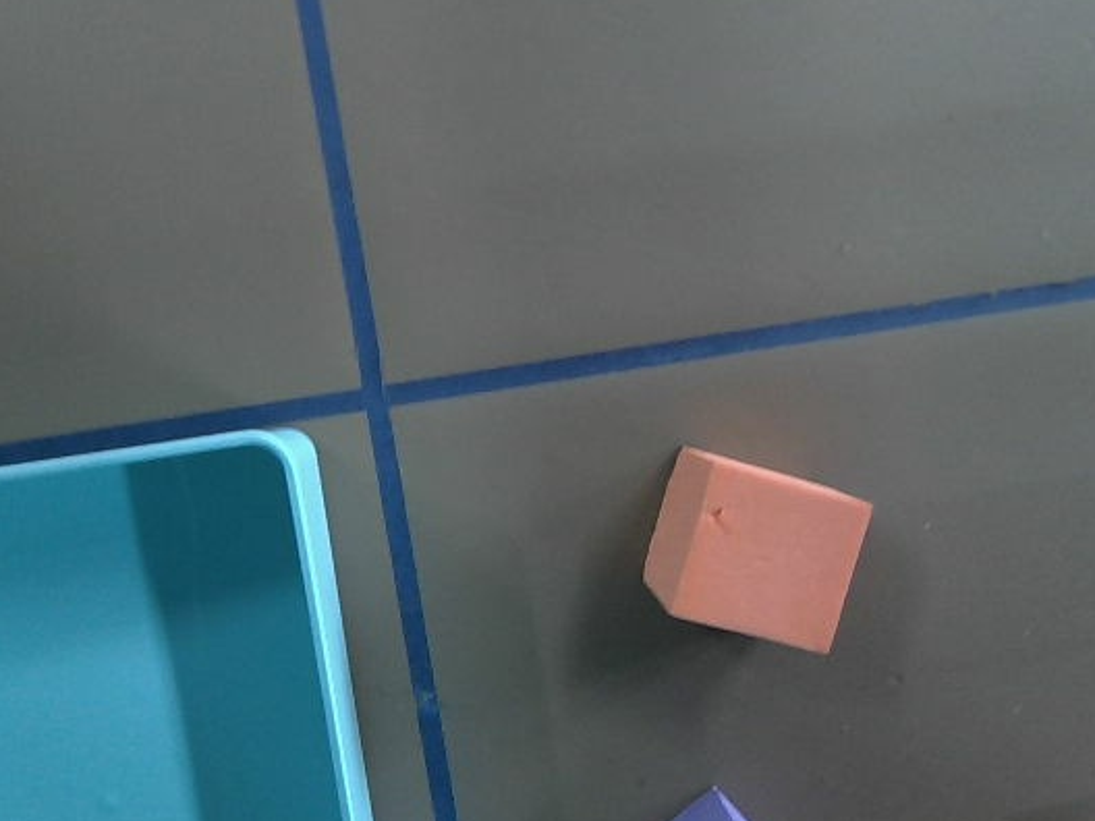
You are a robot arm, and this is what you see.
open gripper how much for the orange cube, in centimetres? Number only.
7.9
Along the viewing direction, how far away is the orange cube, in centimetres? Number only.
36.2
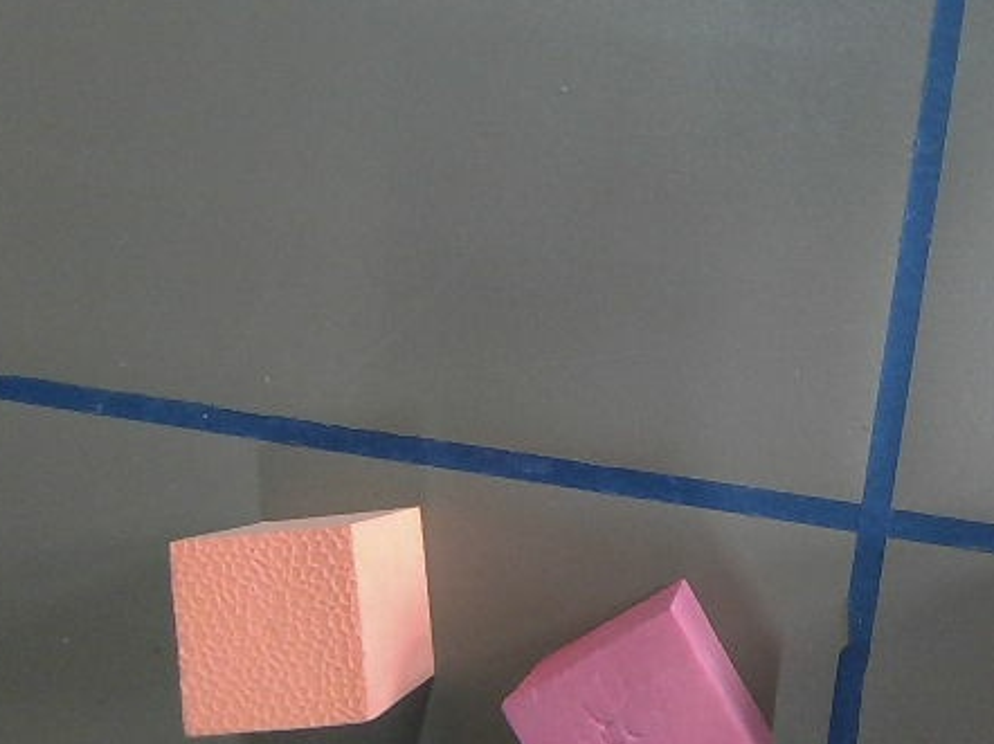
Along the viewing direction, how far away is the red cube located at (639, 729), in centimetres? Number only.
30.8
